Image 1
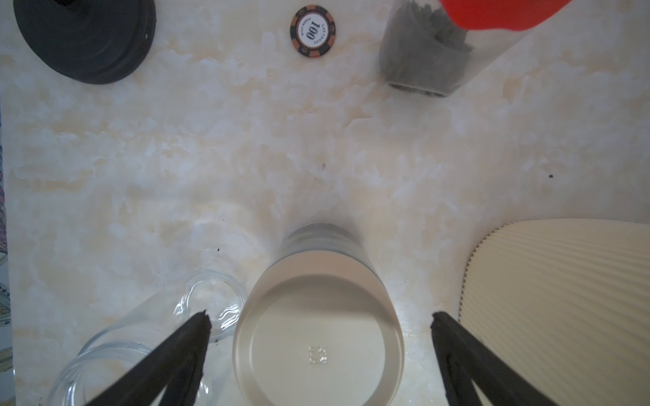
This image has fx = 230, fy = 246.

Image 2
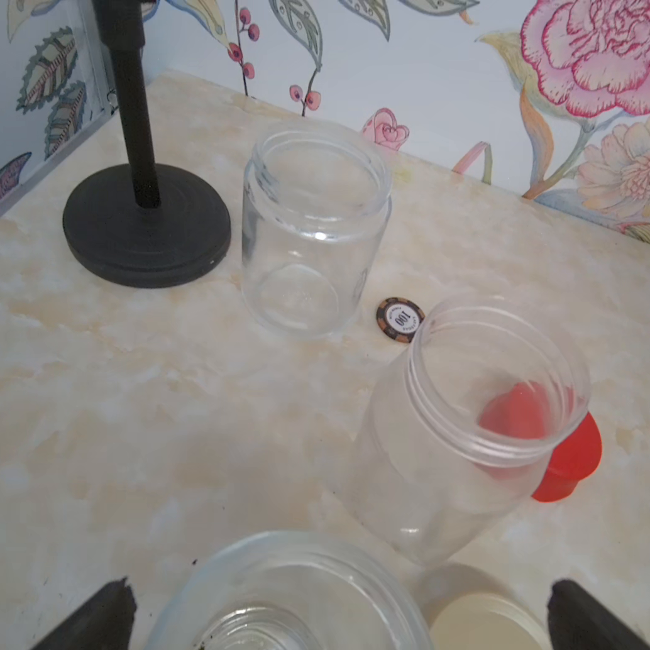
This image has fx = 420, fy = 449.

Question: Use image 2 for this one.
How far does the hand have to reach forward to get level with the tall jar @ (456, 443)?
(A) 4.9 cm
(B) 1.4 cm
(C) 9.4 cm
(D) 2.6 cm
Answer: (A) 4.9 cm

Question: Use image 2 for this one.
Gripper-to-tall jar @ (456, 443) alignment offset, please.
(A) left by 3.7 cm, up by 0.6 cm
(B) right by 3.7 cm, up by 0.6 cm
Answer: (B) right by 3.7 cm, up by 0.6 cm

